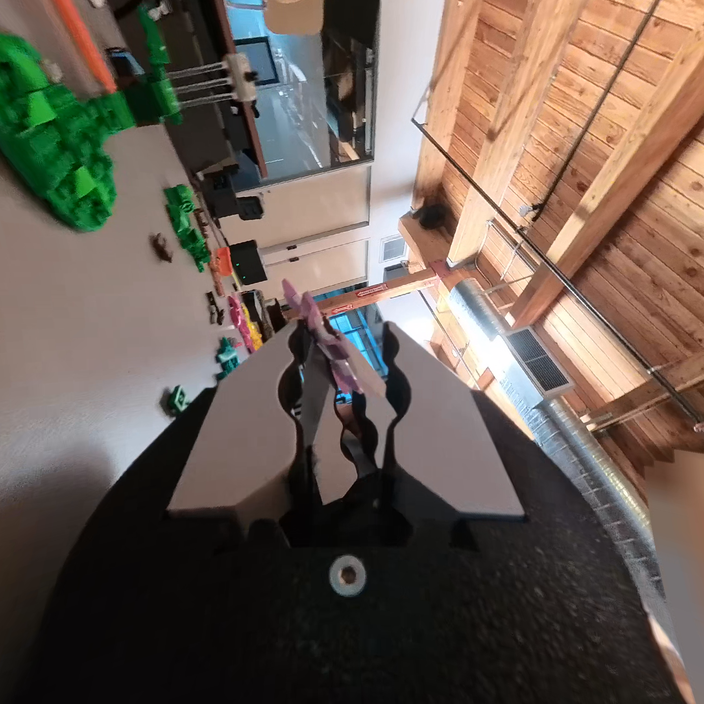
Query: Give the depth of the grey table seen at [48, 346] relative to the camera. I need it in centimeters. Reply in plain English.
Result: Around 10 cm.
Query: please estimate depth for the pink flower seen at [326, 346]
I need it in centimeters. Reply in plain English.
Result: That's 15 cm.
Query: What is the depth value of the point at [610, 8] (centimeters)? Reply in plain English.
Result: Roughly 223 cm from the viewpoint.
